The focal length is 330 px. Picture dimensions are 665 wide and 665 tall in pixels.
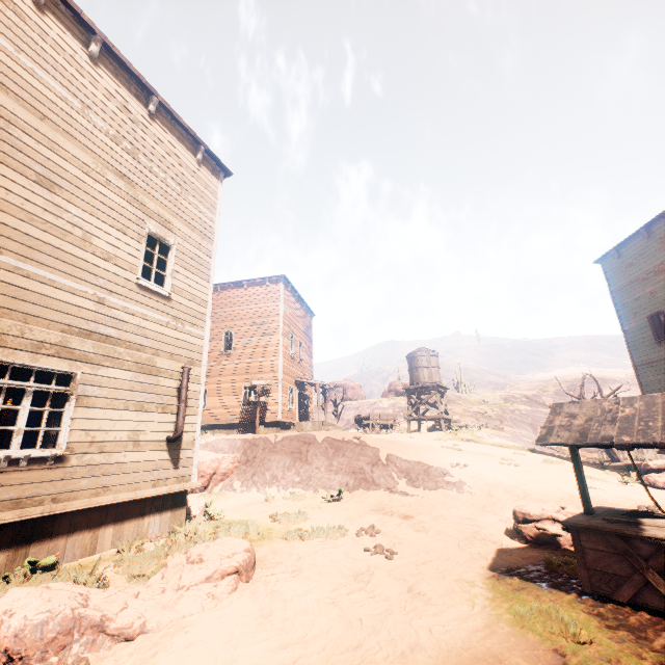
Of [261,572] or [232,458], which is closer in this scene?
[261,572]

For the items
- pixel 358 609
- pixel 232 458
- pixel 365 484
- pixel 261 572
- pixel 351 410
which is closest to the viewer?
pixel 358 609

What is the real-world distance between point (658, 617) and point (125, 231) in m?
10.9

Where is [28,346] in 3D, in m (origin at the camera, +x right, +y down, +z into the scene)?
(-5.27, 0.24, 5.77)

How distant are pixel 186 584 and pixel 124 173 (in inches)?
340

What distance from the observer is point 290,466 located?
45.1ft

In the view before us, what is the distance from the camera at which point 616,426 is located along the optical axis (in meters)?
4.18

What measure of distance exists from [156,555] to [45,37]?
34.3 ft

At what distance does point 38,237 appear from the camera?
615 centimetres

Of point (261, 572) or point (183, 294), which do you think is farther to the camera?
point (183, 294)

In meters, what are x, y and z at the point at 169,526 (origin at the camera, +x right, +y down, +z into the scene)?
(-3.88, 4.62, 7.93)

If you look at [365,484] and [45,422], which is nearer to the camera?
[45,422]

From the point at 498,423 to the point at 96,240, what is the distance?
118 feet

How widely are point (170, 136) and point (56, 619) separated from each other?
10.9m

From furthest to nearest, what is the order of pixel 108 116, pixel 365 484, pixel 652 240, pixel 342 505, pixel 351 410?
pixel 351 410, pixel 652 240, pixel 365 484, pixel 342 505, pixel 108 116

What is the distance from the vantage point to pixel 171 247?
29.9 feet

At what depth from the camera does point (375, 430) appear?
24.2 m

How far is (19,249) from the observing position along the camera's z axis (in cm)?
584

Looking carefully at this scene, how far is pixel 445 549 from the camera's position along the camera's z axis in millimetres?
6047

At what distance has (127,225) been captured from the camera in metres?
7.91

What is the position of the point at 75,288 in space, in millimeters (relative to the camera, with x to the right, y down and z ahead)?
(-5124, -880, 6625)

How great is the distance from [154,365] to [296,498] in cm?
686

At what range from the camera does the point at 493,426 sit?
28.6 m
